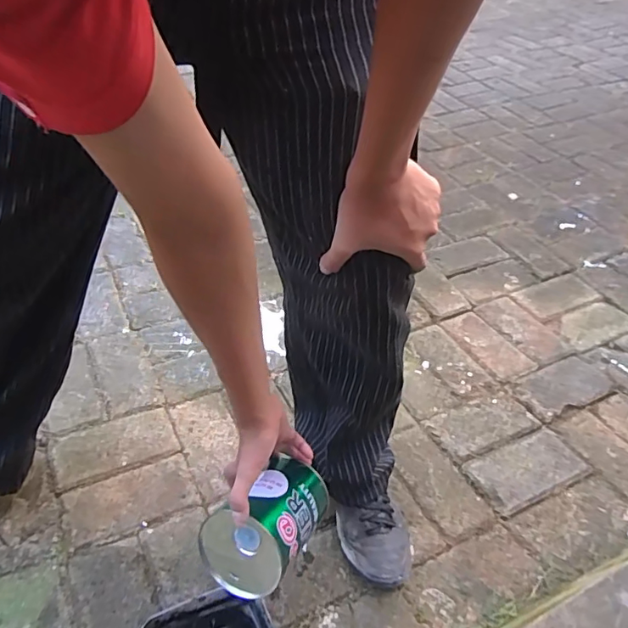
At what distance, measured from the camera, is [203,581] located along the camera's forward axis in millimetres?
707

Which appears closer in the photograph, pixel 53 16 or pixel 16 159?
pixel 53 16

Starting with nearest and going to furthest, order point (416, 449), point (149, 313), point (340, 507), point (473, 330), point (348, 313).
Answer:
point (348, 313) < point (340, 507) < point (416, 449) < point (149, 313) < point (473, 330)

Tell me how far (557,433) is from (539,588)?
1.009 ft

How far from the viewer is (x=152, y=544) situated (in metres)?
0.736

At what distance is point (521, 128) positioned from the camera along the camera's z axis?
6.575 ft

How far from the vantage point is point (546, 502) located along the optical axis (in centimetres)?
87.9

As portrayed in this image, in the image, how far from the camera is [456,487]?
88.1 centimetres

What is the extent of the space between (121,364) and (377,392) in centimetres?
57.2

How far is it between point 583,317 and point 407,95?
1.074 metres

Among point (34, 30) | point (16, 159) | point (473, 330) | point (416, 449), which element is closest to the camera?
point (34, 30)

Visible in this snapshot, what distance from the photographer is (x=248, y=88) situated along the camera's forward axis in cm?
46.1

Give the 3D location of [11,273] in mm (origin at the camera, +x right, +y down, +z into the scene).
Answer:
(-307, -40, 495)

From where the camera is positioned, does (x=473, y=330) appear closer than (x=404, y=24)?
No

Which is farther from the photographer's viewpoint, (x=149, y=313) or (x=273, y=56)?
(x=149, y=313)

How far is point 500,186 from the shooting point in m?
1.667

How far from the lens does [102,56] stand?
0.691ft

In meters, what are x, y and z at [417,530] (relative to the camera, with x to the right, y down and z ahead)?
(0.159, 0.343, 0.814)

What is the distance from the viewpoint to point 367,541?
0.738 m

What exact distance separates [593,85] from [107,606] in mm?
2648

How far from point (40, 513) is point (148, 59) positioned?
0.744 m

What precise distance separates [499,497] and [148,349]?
0.699 m

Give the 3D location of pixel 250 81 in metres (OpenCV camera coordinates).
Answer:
(-0.057, -0.201, 0.456)
